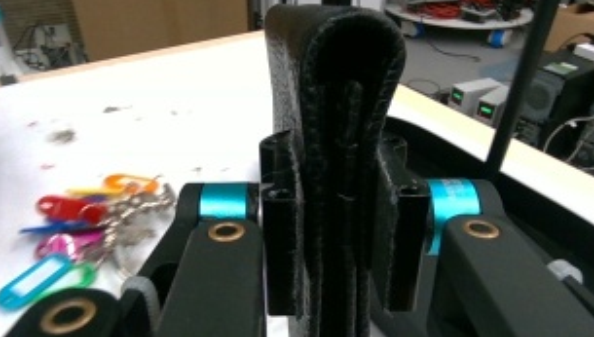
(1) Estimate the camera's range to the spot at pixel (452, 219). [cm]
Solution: 7.8
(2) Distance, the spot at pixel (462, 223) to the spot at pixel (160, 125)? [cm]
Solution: 40.8
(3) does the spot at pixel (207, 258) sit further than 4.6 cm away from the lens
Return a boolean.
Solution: True
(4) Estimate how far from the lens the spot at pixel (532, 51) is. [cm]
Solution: 25.5
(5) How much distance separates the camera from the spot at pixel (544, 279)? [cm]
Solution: 6.2
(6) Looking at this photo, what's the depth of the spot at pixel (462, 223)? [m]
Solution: 0.076
